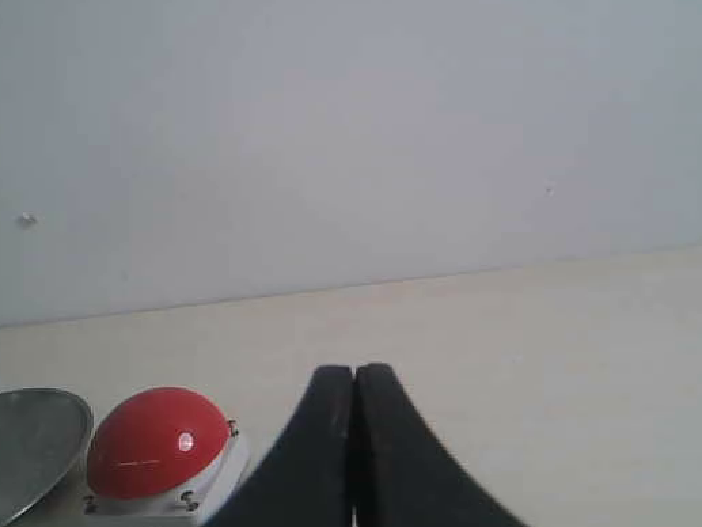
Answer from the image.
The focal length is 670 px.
Between the spot at pixel [60, 523] and the spot at pixel [413, 235], which is nearer the lens?
the spot at pixel [60, 523]

Tell me how far it is between the spot at pixel [174, 141] and the spot at pixel [125, 61]. (Unit: mm)
about 85 mm

Does the gap between the lens and the spot at pixel [279, 522] exceed 31 mm?
yes

If I drew a straight line from the spot at pixel [60, 523] to the spot at pixel [137, 75], how long would it be in mm?
about 388 mm

Determine whether the spot at pixel [137, 75] is located at a distance greater than 1000 mm from the camera.
no

Please compute the straight-line distance between the spot at pixel [413, 235] and the spot at pixel [279, 522]. (Unit: mm)
about 610 mm

